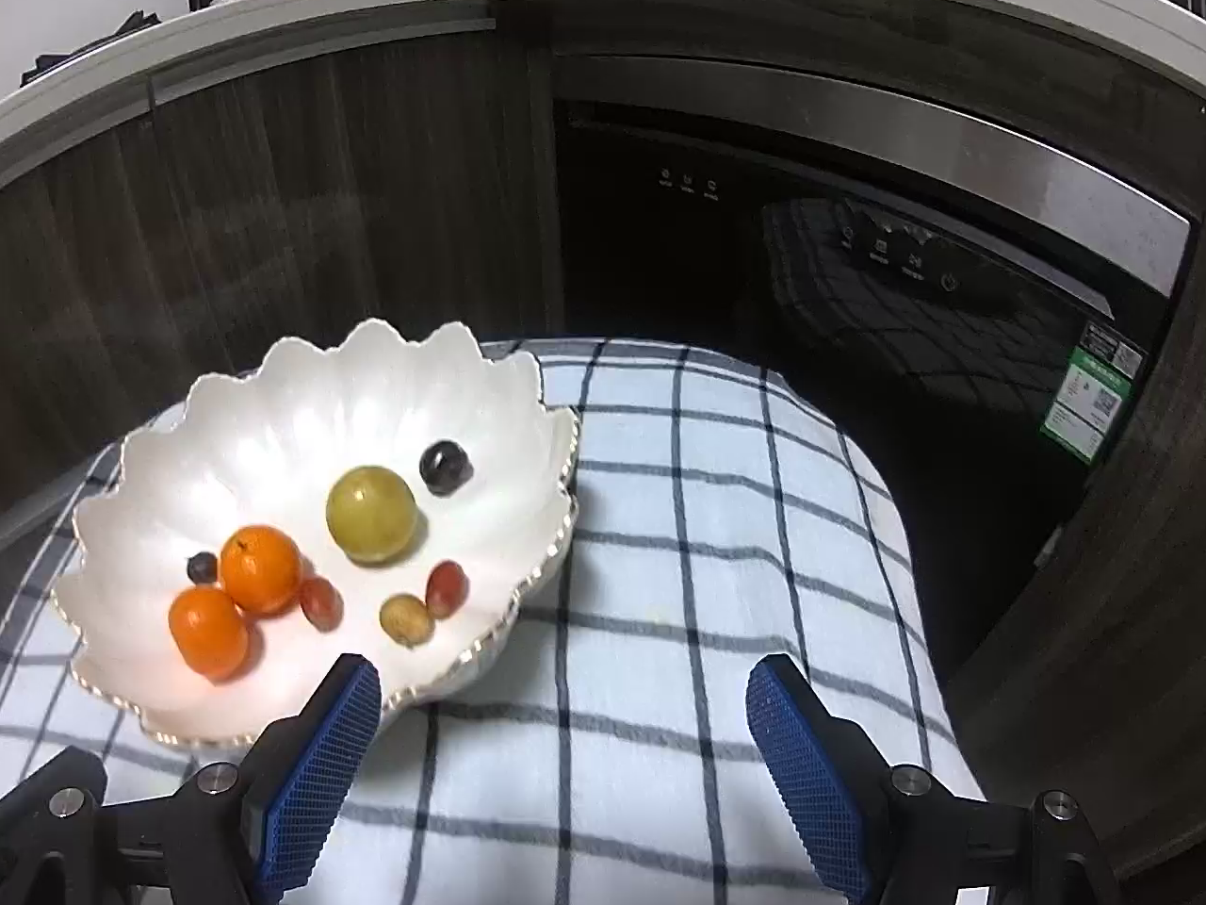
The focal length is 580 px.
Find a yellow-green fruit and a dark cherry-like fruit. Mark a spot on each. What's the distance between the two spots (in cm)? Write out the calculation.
Yellow-green fruit: at (368, 507), depth ≈ 27.1 cm
Dark cherry-like fruit: at (202, 567), depth ≈ 27.9 cm
Gap in the image plane ≈ 11.3 cm
Depth gap = 27.9 − 27.1 = 0.8 cm
Total distance = √(gap in the image plane² + depth gap²) = √(11.3² + 0.8²) = 11.3 cm
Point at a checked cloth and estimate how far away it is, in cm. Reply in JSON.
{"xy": [589, 800], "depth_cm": 20.6}
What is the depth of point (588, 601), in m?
0.277
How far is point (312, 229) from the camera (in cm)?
50.3
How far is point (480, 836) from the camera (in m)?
0.198
